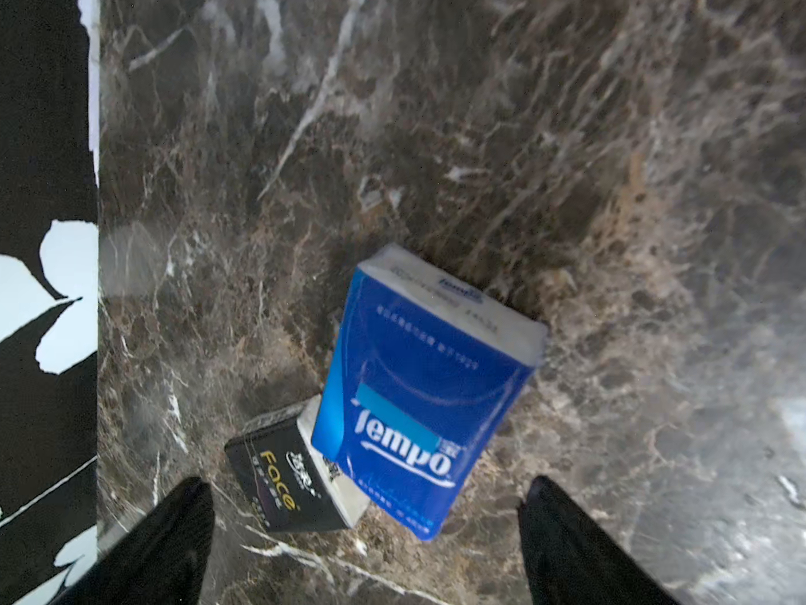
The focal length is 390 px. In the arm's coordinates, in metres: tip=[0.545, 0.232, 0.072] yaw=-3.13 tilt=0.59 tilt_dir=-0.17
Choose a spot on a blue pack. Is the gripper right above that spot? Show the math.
Blue pack: at (424, 393)
Where the gripper would land: (408, 429)
Offset right in the picture ≈ 0.004 m
Offset up in the picture ≈ 0.014 m
Picture right, in the arm's axes = (cos(yaw), sin(yaw)) = (cos(-3.13), sin(-3.13)) = (-1.000, -0.012)
Picture up, in the arm's axes = (-sin(yaw), cos(yaw)) = (0.012, -1.000)
Move = offset right × picture right + offset up × picture up = 0.004 × (-1.000, -0.012) + 0.014 × (0.012, -1.000) = (-0.004, -0.014) m
New position = tip + move = (0.545, 0.232) + (-0.004, -0.014) = (0.541, 0.218) m
Length of the move = √((-0.004)² + (-0.014)²) = 0.015 m
Lined up (within 0.02 m)? 0.015 < 0.02, so yes
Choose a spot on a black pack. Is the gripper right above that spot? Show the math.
Black pack: at (288, 471)
Where the gripper would land: (408, 429)
Offset right in the picture ≈ -0.058 m
Offset up in the picture ≈ -0.054 m
Picture right, in the arm's axes = (cos(yaw), sin(yaw)) = (cos(-3.13), sin(-3.13)) = (-1.000, -0.012)
Picture up, in the arm's axes = (-sin(yaw), cos(yaw)) = (0.012, -1.000)
Move = offset right × picture right + offset up × picture up = -0.058 × (-1.000, -0.012) + (-0.054) × (0.012, -1.000) = (0.057, 0.055) m
New position = tip + move = (0.545, 0.232) + (0.057, 0.055) = (0.602, 0.287) m
Length of the move = √(0.057² + 0.055²) = 0.079 m
Lined up (within 0.02 m)? 0.079 ≥ 0.02, so no
